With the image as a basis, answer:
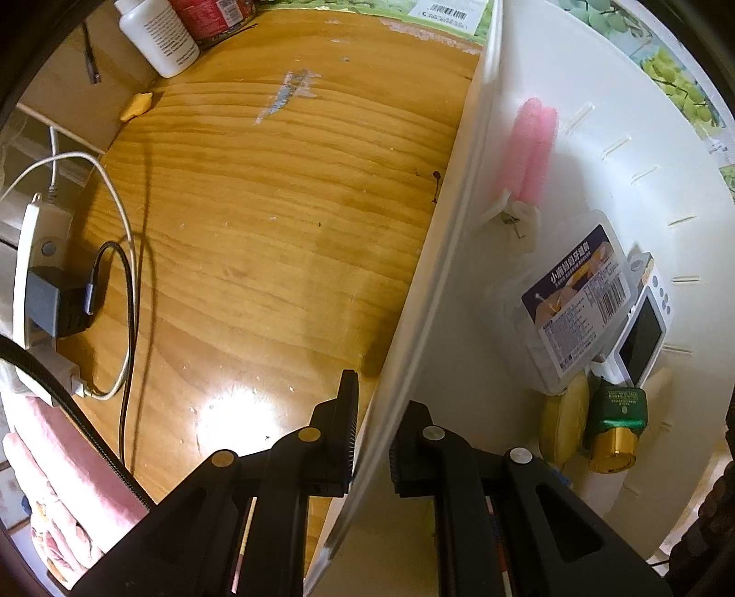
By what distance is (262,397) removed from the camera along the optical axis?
0.183 meters

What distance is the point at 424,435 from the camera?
75 mm

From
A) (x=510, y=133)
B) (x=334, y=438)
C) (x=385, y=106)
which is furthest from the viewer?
(x=385, y=106)

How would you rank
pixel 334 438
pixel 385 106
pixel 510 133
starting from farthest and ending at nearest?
pixel 385 106, pixel 510 133, pixel 334 438

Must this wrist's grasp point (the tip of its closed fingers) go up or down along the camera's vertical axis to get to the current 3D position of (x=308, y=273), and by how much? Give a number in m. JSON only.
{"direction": "up", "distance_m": 0.056}

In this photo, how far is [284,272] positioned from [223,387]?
9.7cm

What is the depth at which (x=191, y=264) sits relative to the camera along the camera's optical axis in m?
0.184

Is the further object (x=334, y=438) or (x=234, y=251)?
(x=234, y=251)

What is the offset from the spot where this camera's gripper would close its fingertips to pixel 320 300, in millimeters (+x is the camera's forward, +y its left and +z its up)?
(52, 30, 39)

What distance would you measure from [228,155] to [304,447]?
0.217m

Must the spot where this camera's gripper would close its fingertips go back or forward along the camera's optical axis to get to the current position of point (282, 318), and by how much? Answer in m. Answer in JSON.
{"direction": "forward", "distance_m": 0.052}

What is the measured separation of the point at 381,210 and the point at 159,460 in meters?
0.295

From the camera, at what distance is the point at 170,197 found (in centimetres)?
18.4

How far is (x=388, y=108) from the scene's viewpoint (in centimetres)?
18.2

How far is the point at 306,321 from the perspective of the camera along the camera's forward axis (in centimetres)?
18.3

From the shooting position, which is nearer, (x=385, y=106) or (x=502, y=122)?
(x=502, y=122)

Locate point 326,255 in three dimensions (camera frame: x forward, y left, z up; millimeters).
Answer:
(183, 27, 33)

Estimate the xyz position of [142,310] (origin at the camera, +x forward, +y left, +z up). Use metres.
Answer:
(0.184, 0.191, -0.004)

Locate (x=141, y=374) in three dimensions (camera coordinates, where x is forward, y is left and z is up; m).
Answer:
(0.184, 0.199, -0.060)

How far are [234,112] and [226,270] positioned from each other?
0.471 feet

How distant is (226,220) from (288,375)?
0.121 m

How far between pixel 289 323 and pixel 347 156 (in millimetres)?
124

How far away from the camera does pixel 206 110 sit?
184 millimetres

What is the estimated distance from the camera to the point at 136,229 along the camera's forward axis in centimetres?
18.4

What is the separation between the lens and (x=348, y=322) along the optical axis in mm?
182

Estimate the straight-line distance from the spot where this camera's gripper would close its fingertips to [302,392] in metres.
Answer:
0.072

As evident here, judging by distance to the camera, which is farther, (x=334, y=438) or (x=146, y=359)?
(x=146, y=359)
